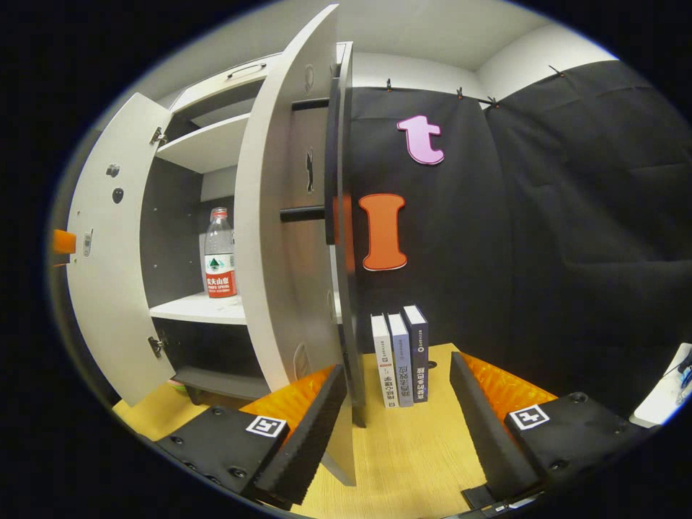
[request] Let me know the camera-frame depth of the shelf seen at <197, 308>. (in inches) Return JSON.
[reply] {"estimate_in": 15.9}
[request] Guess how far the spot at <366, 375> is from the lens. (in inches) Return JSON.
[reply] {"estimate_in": 27.0}
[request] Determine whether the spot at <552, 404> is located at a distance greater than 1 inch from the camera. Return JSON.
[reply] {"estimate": true}
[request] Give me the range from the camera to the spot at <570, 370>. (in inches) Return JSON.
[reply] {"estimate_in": 17.4}
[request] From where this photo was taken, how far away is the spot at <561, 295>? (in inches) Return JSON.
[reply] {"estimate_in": 21.4}
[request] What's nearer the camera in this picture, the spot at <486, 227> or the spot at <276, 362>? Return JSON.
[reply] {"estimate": "spot at <276, 362>"}
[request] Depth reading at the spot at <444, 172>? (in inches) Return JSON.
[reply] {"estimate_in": 31.9}
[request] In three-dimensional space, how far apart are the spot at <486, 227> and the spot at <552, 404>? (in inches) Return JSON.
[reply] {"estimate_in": 36.5}
